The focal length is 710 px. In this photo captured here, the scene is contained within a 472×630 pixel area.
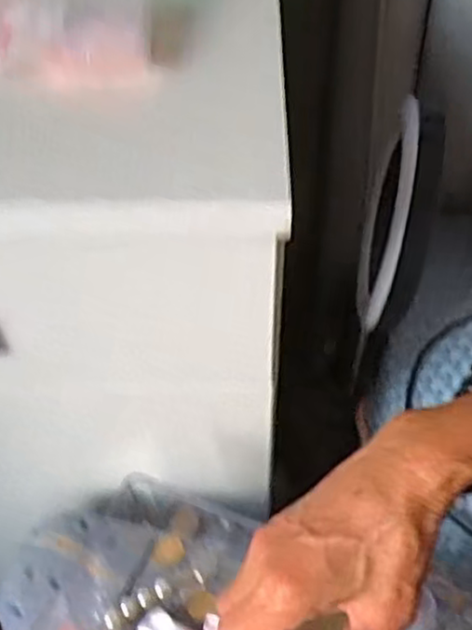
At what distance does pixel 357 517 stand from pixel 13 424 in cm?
26.8

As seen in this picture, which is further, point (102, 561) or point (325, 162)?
point (325, 162)

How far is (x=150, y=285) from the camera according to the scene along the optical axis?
359 mm

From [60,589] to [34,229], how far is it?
0.897ft

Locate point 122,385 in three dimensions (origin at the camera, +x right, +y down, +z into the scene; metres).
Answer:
(-0.069, 0.045, 0.436)

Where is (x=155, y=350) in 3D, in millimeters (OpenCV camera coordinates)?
(-46, 22, 411)

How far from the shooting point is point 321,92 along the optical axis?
73.5 centimetres

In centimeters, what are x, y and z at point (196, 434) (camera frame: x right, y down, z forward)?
(-2.7, 8.4, 48.7)

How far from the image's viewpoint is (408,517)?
0.958 ft

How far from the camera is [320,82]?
0.729 m

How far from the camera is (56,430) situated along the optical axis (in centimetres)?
48.0

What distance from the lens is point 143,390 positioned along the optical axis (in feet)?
1.447

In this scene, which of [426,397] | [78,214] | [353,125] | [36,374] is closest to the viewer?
[78,214]

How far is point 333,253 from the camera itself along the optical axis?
2.762 feet

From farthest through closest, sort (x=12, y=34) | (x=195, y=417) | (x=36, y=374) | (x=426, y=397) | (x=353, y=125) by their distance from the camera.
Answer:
(x=353, y=125)
(x=426, y=397)
(x=195, y=417)
(x=36, y=374)
(x=12, y=34)

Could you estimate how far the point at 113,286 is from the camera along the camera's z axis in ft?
1.169

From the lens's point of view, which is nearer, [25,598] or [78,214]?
[78,214]

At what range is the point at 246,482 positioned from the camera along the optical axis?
537mm

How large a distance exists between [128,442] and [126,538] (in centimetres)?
7.2

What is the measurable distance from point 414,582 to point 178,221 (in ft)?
0.611

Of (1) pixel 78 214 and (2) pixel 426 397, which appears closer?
(1) pixel 78 214

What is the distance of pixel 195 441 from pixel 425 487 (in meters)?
0.227

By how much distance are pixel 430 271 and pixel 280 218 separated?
0.409 m
